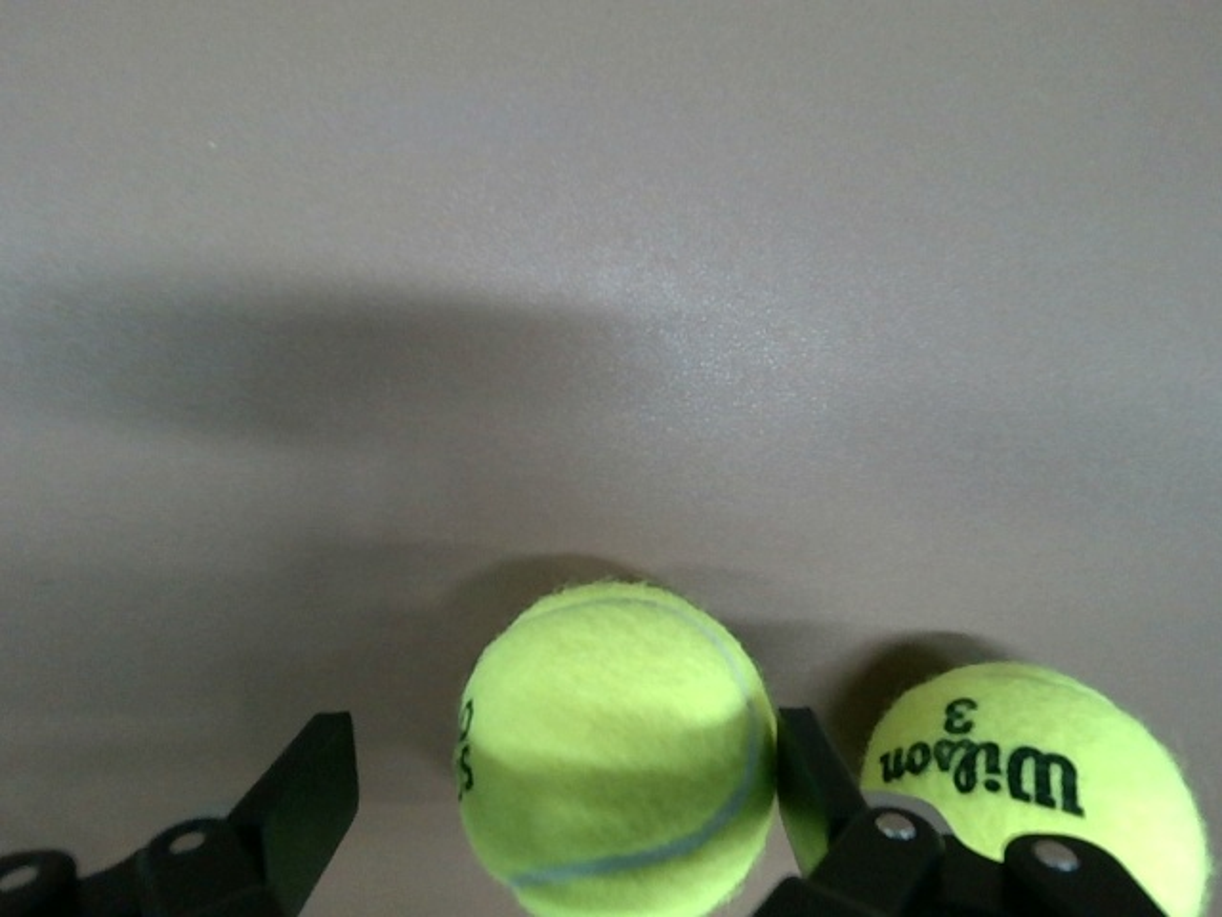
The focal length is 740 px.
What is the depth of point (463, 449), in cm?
17.7
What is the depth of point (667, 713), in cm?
13.6
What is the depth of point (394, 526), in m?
0.178
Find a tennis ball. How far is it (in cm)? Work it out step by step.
Pixel: (615, 751)
Edges: (455, 748), (776, 748)
Size in the image = 776 - 455 = 321 px
Real size ~ 6.3 cm
Distance = focal length * real size / size in the image = 740 * 6.3 / 321 = 14.5 cm
